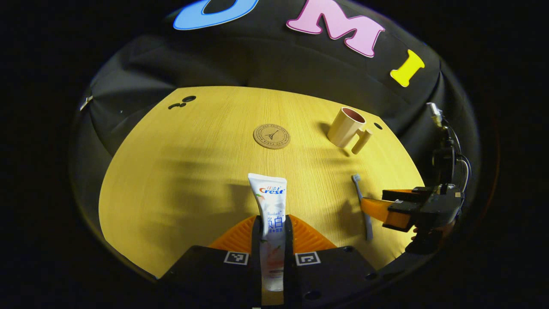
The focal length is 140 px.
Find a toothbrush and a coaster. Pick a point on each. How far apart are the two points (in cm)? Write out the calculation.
Toothbrush: at (368, 226), depth ~ 21.1 cm
Coaster: at (271, 136), depth ~ 33.3 cm
Gap across the image ~ 31.1 cm
Depth gap = 33.3 - 21.1 = 12.2 cm
Distance = sqrt(gap across the image**2 + depth gap**2) = sqrt(31.1**2 + 12.2**2) = 33.4 cm
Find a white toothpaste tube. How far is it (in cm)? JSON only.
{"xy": [270, 210], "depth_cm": 12.2}
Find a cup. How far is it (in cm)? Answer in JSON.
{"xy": [346, 127], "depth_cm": 30.1}
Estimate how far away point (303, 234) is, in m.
0.095
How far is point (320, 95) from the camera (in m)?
0.505
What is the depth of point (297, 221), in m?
0.120
